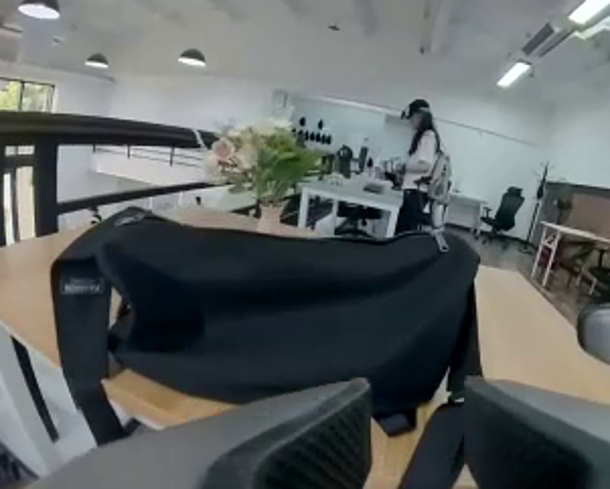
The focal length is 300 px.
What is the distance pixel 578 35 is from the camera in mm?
1805

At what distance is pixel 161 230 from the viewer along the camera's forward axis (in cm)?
32.4

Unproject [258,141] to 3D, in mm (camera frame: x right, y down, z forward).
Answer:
(-89, -184, 558)

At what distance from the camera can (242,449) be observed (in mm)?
70

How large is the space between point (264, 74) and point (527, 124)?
497.3 centimetres

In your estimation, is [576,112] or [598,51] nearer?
[598,51]

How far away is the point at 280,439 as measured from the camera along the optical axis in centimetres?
7.4

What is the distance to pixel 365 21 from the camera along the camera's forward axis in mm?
4392

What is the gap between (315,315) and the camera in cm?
31.4

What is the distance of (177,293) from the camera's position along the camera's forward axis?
31.9 cm

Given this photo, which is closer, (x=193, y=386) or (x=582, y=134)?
(x=193, y=386)

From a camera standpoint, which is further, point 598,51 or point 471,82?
point 471,82

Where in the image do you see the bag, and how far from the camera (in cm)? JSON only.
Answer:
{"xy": [274, 307], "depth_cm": 32.4}

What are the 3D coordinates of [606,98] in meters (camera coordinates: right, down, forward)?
(3.945, -2.094, 2.536)

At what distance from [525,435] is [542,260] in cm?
423.8

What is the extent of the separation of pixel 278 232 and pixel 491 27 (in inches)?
186.67

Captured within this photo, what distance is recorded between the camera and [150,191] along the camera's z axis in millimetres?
1185

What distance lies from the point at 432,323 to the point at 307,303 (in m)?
0.128
